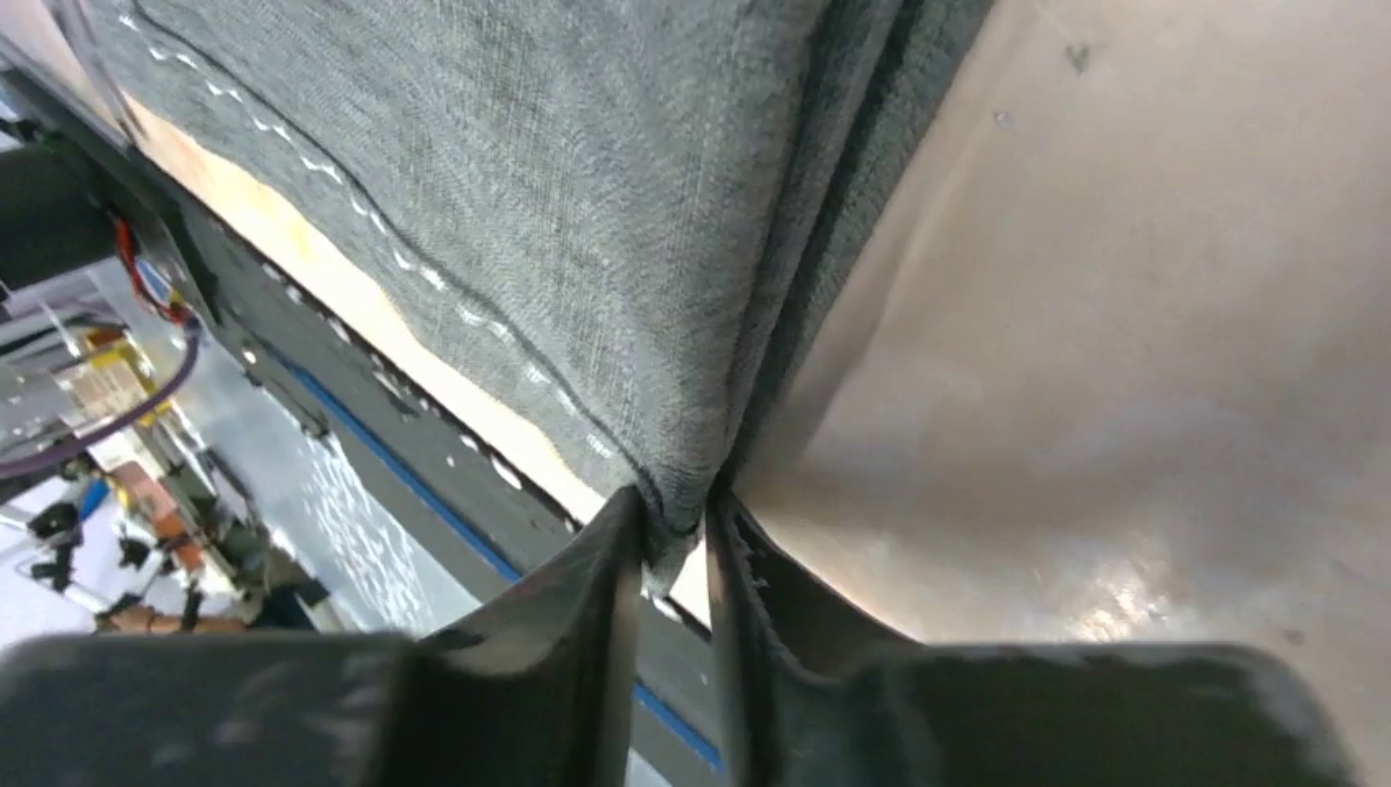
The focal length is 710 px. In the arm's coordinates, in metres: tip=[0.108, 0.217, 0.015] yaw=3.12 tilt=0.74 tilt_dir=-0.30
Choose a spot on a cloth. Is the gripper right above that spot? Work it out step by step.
Cloth: pixel (591, 171)
Going straight down, the gripper lands at: (677, 495)
Error right in the image ≈ -0.016 m
Error up in the image ≈ 0.066 m
Image right, in the arm's axes = (cos(yaw), sin(yaw)) = (cos(3.12), sin(3.12)) = (-1.000, 0.022)
Image up, in the arm's axes = (-sin(yaw), cos(yaw)) = (-0.022, -1.000)
Move = error right × image right + error up × image up = -0.016 × (-1.000, 0.022) + 0.066 × (-0.022, -1.000) = (0.015, -0.066) m
Target = tip + move = (0.108, 0.217) + (0.015, -0.066) = (0.123, 0.151) m
Distance to move = √(0.015² + (-0.066)²) = 0.068 m
Lined up (within 0.02 m)? 0.068 ≥ 0.02, so no
